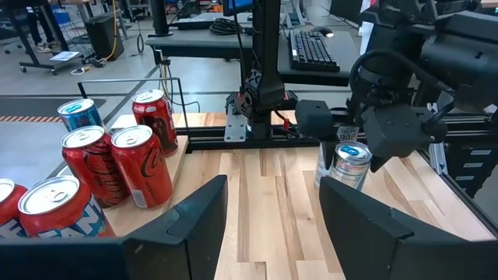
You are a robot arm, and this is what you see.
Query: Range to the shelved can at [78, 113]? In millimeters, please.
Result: about 390 mm
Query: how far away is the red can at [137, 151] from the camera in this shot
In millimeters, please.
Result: about 333 mm
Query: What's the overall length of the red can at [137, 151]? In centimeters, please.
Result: about 13 cm
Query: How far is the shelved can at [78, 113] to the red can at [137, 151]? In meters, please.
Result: about 0.14 m
